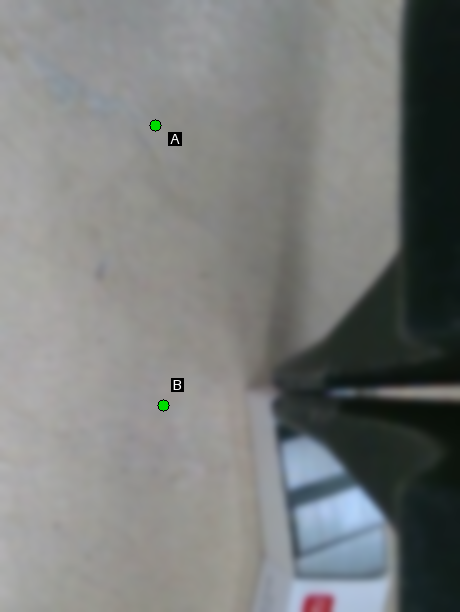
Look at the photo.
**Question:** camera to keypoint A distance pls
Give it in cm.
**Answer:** 14 centimetres

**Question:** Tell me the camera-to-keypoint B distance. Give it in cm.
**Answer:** 14 centimetres

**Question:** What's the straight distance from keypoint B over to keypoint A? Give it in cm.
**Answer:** 6 centimetres

